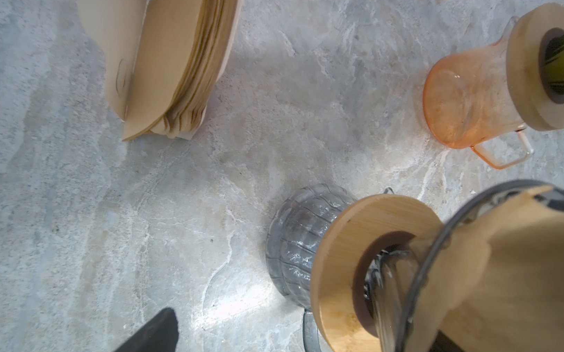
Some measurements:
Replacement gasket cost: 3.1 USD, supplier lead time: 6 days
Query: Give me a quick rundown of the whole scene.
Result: Two glass vessels with round wooden tops stand on a mottled grey stone-look surface, one at the upper right and one at the lower centre. A stack of brown paper filters sits at the upper left, and a clear dripper holding a paper liner is close to the camera at the lower right. A dark blurry shape shows at the bottom edge.
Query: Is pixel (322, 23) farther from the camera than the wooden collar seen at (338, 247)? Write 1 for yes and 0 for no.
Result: 1
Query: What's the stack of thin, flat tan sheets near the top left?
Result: It looks like a stack of paper coffee filters.
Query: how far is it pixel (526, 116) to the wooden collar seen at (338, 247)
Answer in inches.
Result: 8.3 in
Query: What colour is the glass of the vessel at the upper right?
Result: The glass is orange.
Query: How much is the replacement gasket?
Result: 3.1 USD
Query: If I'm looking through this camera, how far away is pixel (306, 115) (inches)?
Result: 9.4 in
